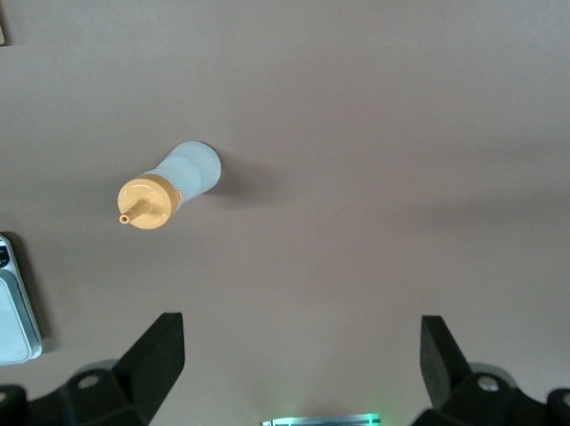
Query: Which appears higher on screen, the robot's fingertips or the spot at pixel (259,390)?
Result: In the frame, the robot's fingertips appear higher than the spot at pixel (259,390).
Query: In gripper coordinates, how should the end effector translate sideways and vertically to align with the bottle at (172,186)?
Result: The gripper should go 14.7 centimeters to the left and 2.2 centimeters up.
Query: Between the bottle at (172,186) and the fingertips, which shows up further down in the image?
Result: In the image, the fingertips appear further down.
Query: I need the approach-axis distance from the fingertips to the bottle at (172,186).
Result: About 24.6 centimeters, forward only.
